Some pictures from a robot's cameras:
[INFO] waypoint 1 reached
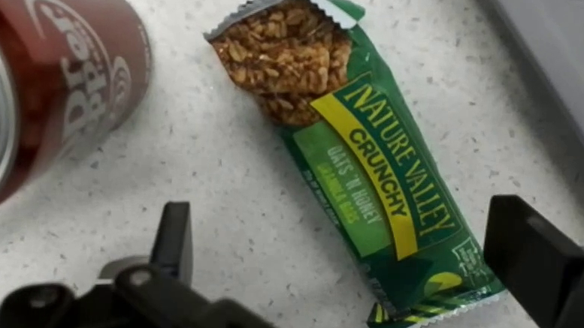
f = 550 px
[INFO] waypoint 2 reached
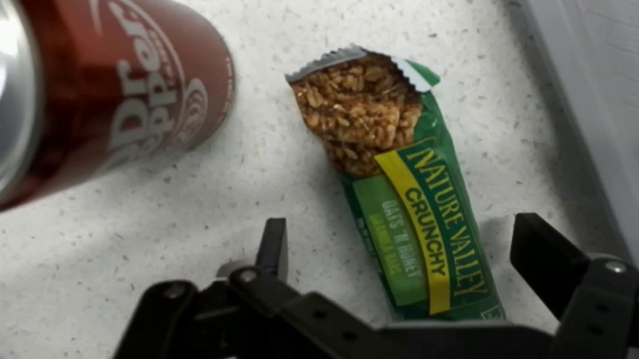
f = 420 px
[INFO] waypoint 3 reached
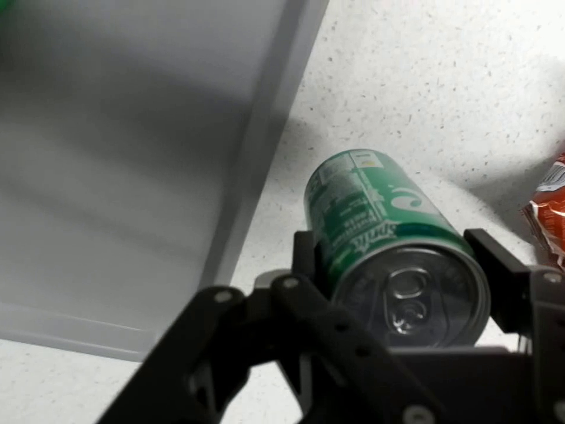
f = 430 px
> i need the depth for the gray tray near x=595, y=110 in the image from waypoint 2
Around 0.139 metres.
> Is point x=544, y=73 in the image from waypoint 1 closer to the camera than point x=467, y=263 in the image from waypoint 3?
No.
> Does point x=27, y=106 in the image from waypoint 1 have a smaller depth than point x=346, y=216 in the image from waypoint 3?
Yes.
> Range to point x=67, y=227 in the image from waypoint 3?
Around 0.304 metres.
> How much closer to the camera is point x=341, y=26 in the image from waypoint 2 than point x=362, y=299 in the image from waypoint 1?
0.069 metres.
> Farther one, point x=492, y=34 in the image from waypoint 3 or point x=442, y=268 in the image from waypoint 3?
Point x=492, y=34 in the image from waypoint 3.
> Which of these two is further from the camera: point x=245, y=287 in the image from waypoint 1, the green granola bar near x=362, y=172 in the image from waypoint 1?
Point x=245, y=287 in the image from waypoint 1.
